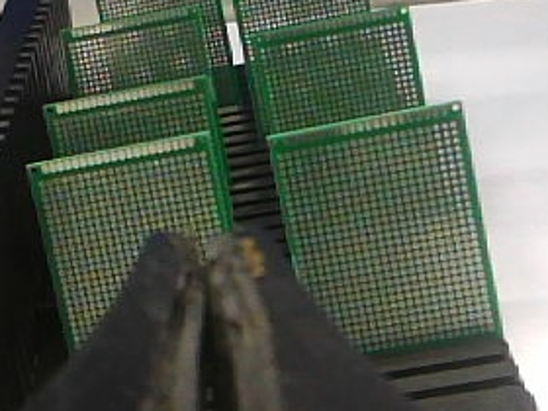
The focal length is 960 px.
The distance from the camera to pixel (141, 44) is 39.0 centimeters.
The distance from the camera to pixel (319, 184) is 30.0 centimeters.
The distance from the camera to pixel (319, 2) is 41.7 centimeters.
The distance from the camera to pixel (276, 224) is 37.6 centimeters.
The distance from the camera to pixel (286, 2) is 41.7 centimeters.
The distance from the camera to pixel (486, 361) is 31.1 centimeters.
